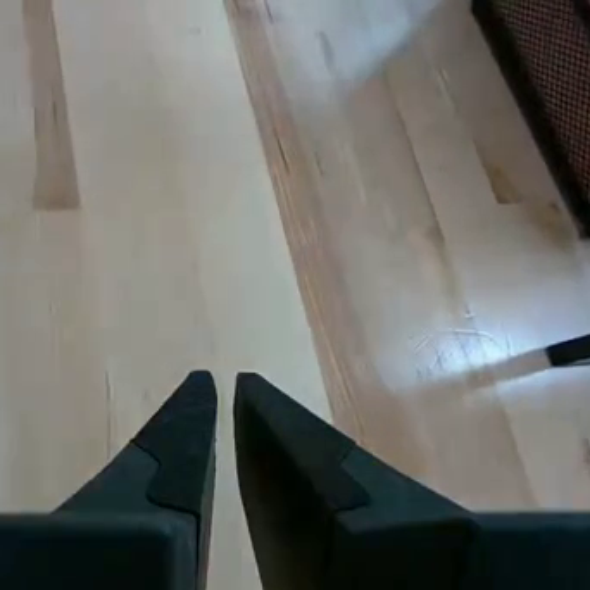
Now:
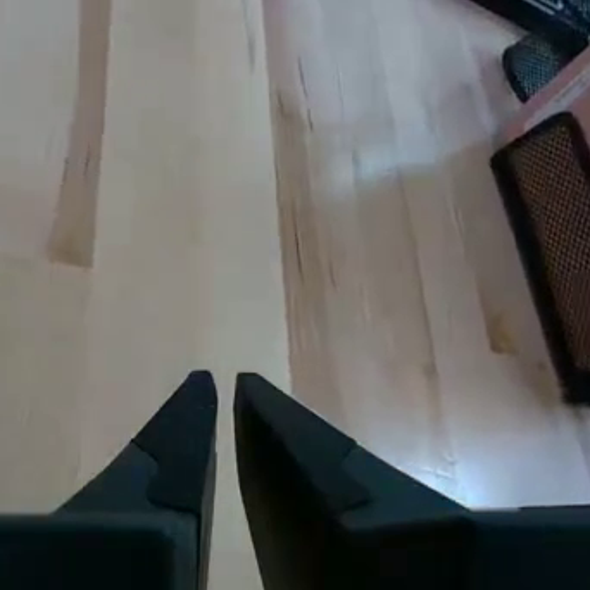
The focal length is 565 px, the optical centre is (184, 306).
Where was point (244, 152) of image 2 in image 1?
[207, 61]
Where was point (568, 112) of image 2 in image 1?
out of view
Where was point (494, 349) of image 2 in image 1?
[500, 201]
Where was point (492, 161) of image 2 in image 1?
[473, 3]
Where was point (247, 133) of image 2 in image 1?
[207, 41]
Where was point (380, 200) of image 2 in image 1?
[357, 77]
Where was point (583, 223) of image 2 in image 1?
[575, 48]
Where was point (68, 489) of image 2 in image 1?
[104, 411]
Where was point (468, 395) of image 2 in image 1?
[478, 251]
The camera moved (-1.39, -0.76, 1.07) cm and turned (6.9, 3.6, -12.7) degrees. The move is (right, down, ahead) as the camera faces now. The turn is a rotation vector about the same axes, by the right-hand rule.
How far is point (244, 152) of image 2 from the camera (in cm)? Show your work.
Match in image 1: (207, 61)
Lens distortion: small
With the camera's turn undone = (207, 61) rotated by (-6.9, -3.6, 12.7) degrees = (215, 145)
Parallax in x = 215 − 244 = -29 px
Pixels from centre = 215 − 184 = 31 px
Depth = (focal length × move right − pixels from centre × move ahead) / parallax = (565 × (-1.39) − 31 × 1.07) / (-29) = (-785.35 − 33.17) / (-29) = -818.52 / (-29) = 28.2 cm
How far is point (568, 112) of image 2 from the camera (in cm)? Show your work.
Match in image 1: out of view, so can't triangulate
Depth by eye ≈ 33.8 cm
